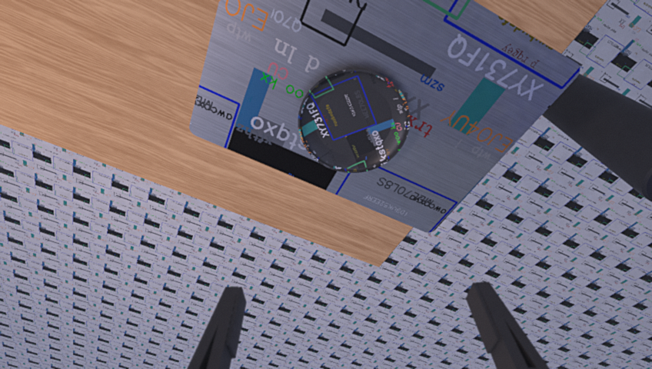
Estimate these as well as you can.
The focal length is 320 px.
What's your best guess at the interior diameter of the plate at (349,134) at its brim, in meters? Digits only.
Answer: 0.127
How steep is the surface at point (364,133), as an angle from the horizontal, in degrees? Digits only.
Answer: 0
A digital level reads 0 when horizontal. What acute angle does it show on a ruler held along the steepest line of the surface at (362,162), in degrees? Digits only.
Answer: 30
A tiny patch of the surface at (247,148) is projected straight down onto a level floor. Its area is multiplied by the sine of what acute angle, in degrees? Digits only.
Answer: 90
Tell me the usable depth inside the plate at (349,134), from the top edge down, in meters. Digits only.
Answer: 0.012
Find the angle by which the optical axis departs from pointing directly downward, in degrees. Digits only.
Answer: 35
